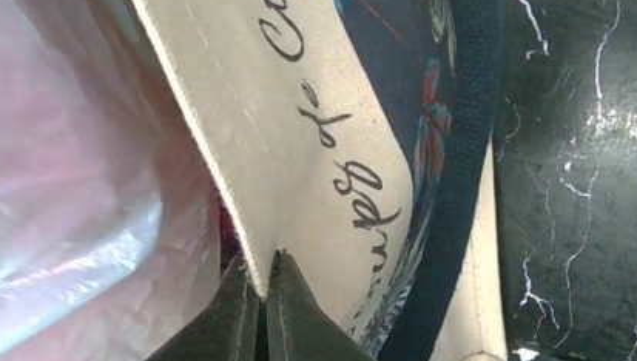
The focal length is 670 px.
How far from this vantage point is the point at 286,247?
136 millimetres

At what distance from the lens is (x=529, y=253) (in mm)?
360

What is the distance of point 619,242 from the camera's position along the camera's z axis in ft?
1.108

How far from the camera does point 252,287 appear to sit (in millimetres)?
121

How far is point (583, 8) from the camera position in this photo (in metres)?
0.314

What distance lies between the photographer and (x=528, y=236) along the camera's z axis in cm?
35.8

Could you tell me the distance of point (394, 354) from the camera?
0.174 metres

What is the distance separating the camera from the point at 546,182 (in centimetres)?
34.5

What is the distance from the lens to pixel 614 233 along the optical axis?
338mm
